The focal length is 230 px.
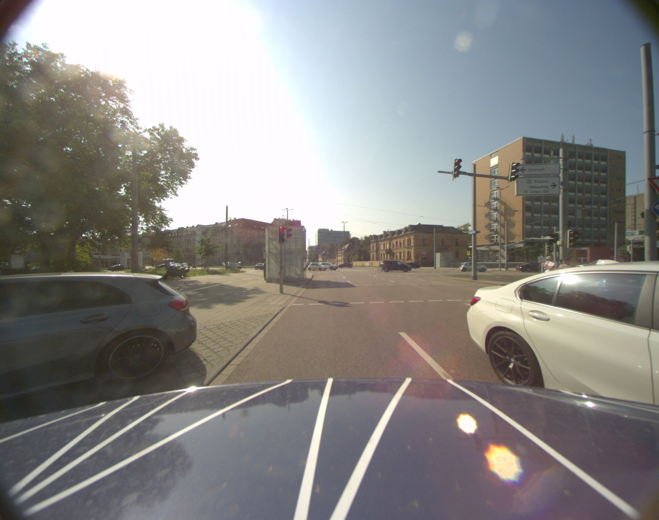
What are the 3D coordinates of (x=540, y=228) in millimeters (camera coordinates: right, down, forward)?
(62877, -10297, 69508)

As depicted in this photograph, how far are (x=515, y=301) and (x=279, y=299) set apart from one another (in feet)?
27.6

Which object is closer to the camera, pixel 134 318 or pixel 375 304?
pixel 134 318

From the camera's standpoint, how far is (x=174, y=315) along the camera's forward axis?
3.38 m

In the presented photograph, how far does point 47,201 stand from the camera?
14.8m

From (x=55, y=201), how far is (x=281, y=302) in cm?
1809

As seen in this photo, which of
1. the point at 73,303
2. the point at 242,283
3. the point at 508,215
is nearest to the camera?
the point at 73,303

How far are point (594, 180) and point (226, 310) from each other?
377 feet

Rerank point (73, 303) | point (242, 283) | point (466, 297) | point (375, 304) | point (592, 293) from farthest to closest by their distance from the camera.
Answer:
1. point (242, 283)
2. point (375, 304)
3. point (466, 297)
4. point (73, 303)
5. point (592, 293)

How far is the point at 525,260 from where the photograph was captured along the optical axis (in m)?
58.9

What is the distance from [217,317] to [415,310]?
245 inches

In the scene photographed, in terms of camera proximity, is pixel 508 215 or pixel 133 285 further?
pixel 508 215

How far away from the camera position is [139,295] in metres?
3.18

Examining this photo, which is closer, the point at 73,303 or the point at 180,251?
the point at 73,303

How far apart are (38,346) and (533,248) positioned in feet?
283

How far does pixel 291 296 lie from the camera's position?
10939mm

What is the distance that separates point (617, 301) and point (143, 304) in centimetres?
501

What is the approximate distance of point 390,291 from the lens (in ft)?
38.3

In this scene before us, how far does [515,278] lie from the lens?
118 inches

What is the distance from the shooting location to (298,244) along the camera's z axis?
17.2 m

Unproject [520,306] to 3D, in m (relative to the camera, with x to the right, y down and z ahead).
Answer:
(2.54, 0.58, 3.09)

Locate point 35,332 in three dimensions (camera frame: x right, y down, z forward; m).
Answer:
(-3.12, 0.74, 2.44)

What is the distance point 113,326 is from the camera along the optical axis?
2.82 meters
